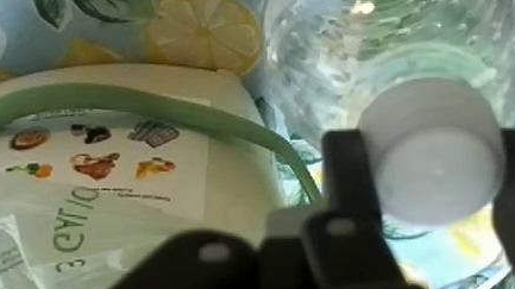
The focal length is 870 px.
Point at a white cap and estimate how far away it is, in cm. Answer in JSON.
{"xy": [429, 127], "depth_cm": 16.3}
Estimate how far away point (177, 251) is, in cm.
11.9
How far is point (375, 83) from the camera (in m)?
0.186
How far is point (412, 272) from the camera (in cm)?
69.6
